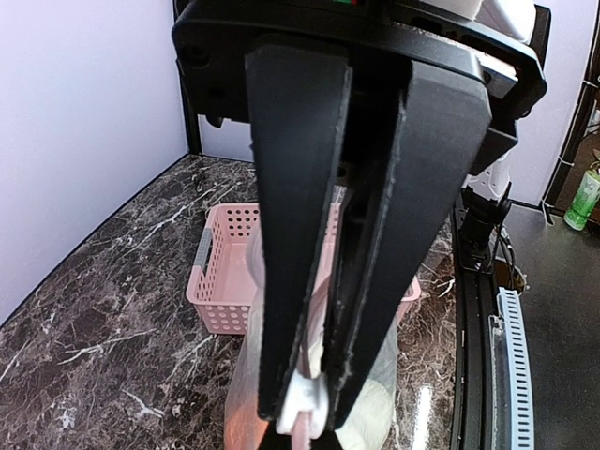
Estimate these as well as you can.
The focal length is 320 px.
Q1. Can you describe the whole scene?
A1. A black two-fingered gripper reaches down in front of the camera, with a small white piece at its fingertips and a translucent bag behind it. A pink plastic basket with holes in its sides sits further back on a marble-patterned surface. Other equipment and a green bottle are visible on the right, and there is a pale wall on the left.

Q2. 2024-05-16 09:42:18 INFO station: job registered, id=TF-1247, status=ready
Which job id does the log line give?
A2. The log line gives the job id TF-1247.

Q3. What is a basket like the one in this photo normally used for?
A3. It is normally used for storing, organising or carrying small items.

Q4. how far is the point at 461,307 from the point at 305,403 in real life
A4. Best guess: 0.488 m.

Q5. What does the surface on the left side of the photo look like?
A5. It is a dark, marble-patterned surface with pale veins running through it.

